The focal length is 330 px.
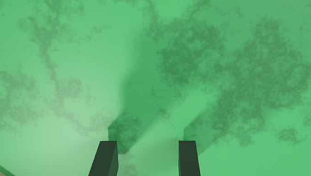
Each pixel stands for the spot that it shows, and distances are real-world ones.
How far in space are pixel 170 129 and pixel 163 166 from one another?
24mm

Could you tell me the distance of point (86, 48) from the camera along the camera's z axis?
6.34 inches

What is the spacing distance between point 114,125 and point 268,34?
9.0cm

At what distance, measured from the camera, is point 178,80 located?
16.4 cm

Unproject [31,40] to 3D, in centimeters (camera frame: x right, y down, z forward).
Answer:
(-6.0, -2.3, 16.1)

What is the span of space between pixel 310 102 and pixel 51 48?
0.435 ft

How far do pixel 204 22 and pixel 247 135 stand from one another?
0.07 metres

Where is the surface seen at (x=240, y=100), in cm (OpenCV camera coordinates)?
(4.4, 0.6, 16.7)

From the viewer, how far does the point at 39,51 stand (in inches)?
6.41

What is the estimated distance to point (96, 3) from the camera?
0.503ft

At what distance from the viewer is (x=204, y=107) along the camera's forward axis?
0.17 metres

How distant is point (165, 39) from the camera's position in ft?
0.52

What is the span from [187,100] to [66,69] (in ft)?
0.21

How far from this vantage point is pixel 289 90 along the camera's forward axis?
16.3 centimetres

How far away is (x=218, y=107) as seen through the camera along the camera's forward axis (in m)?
0.17

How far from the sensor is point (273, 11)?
15.0 cm

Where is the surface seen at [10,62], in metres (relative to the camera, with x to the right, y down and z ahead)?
(-0.072, -0.012, 0.166)

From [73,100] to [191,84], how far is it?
0.201 feet
